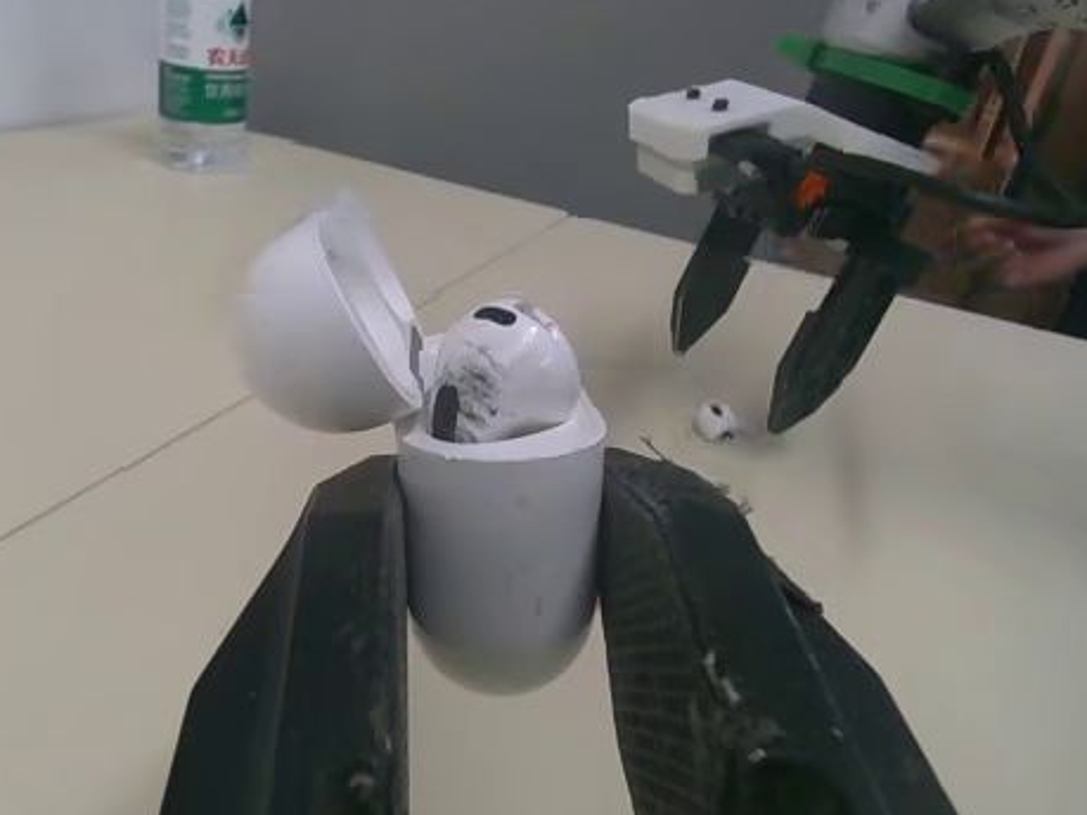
### Splitting the picture with one vertical line so the lid and the earbud at (507,382) land on different sides, which side gets the earbud at (507,382): right or left?
right

### To reach the lid from the image centre, should the gripper move away from or towards the image's left edge?
towards

